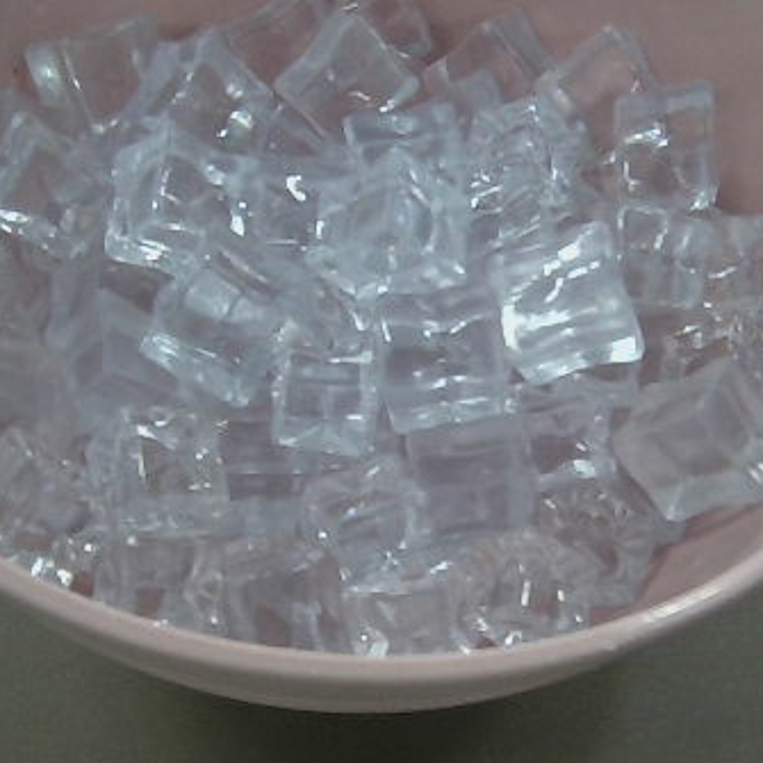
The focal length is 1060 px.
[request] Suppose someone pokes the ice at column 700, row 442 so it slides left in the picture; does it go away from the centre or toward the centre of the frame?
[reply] toward the centre
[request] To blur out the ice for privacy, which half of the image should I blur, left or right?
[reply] right
